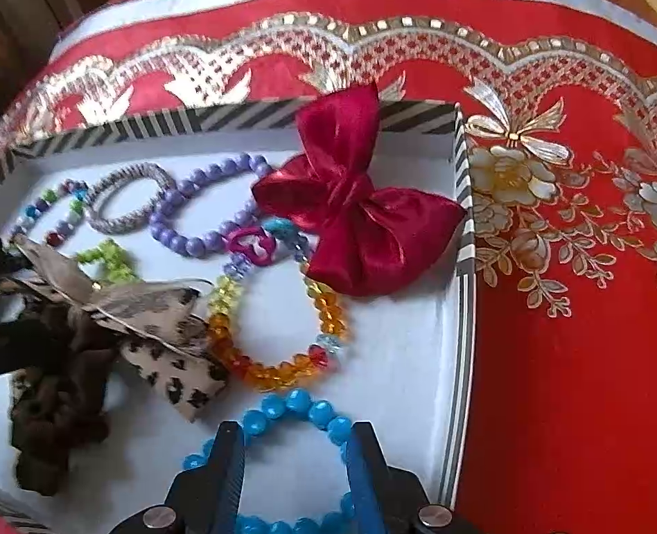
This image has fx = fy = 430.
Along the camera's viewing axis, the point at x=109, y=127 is 24.5 cm out.
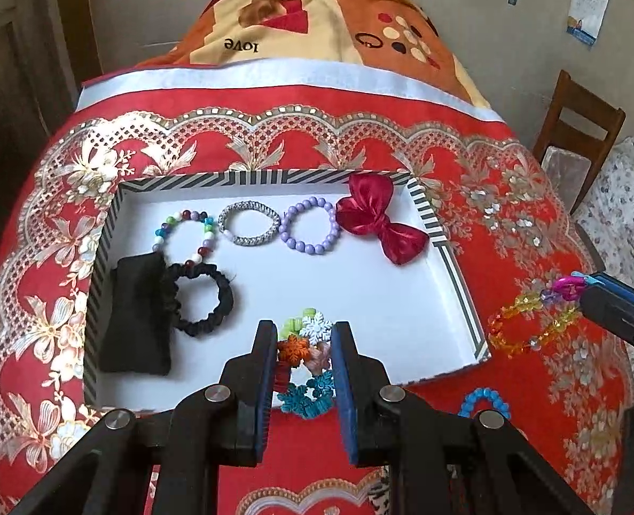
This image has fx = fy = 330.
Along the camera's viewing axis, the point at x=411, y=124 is 44.1 cm out.
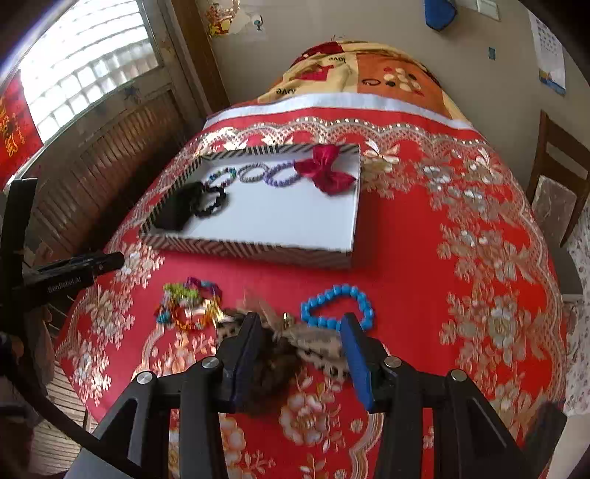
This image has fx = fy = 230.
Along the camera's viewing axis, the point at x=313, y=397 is 17.7 cm out.
